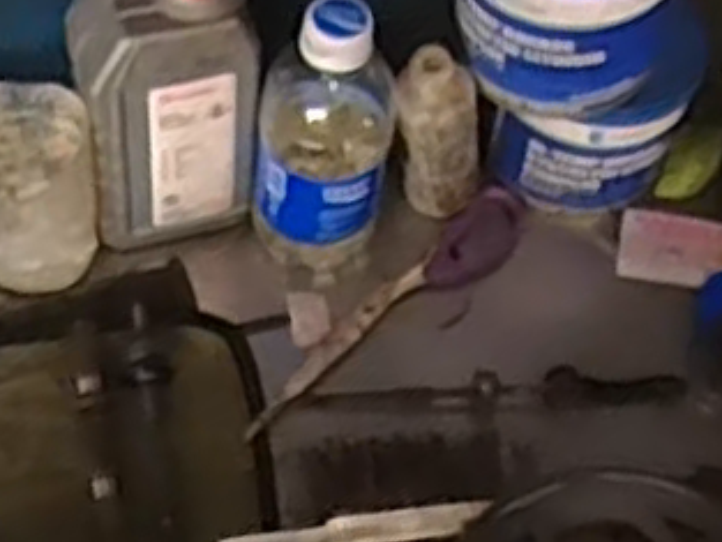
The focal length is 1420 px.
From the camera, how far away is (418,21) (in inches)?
30.10

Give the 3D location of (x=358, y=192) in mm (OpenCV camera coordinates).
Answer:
(-1, -38, 683)

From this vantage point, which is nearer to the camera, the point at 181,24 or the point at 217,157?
the point at 181,24

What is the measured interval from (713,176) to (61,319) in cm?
34.9

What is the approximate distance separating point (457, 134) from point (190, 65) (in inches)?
5.50

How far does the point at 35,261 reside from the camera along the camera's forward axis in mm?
696

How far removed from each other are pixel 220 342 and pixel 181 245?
6.2cm

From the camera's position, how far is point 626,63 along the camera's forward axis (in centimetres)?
66.7

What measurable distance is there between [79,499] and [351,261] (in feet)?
0.638

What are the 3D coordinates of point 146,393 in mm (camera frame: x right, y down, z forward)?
(-101, 58, 667)

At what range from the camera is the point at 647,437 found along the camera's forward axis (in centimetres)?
70.7

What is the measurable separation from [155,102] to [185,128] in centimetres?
2.5

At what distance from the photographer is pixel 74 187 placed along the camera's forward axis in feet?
2.174

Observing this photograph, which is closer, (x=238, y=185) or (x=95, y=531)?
(x=95, y=531)

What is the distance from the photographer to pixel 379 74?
2.132ft

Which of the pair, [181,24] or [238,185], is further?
[238,185]

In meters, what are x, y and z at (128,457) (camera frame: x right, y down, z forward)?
(-0.107, 0.086, 0.648)

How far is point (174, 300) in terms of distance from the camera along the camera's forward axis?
0.707 meters

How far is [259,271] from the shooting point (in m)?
0.743

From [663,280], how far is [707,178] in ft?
0.217

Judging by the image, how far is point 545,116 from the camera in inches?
27.26
